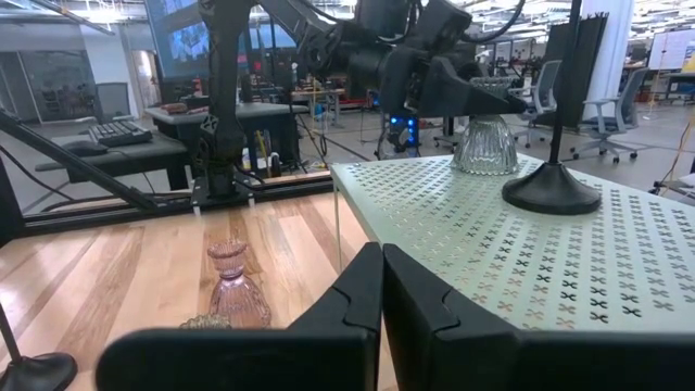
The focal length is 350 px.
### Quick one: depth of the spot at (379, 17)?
398 mm

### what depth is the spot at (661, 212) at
246 mm

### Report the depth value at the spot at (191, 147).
1099 mm

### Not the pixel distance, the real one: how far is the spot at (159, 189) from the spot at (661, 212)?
1184 mm

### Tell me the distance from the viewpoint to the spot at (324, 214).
678 mm

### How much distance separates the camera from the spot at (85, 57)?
3719 mm

